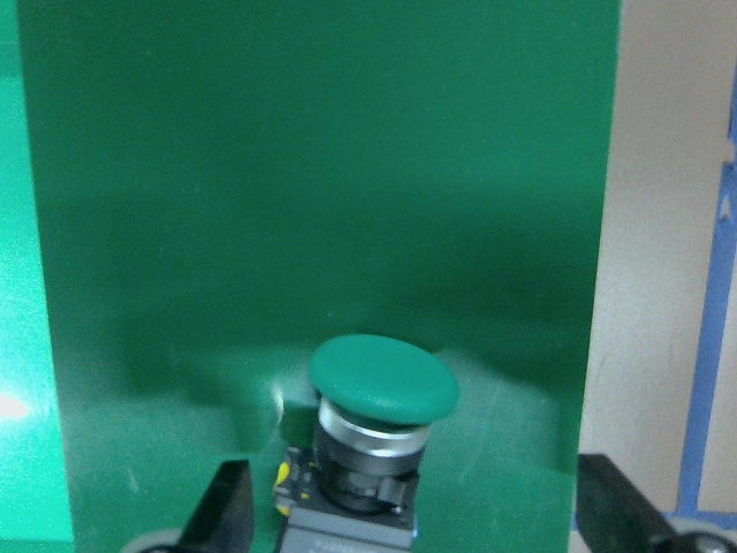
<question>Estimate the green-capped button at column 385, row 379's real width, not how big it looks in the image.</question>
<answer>22 mm</answer>
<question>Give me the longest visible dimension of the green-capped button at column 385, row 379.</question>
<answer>41 mm</answer>
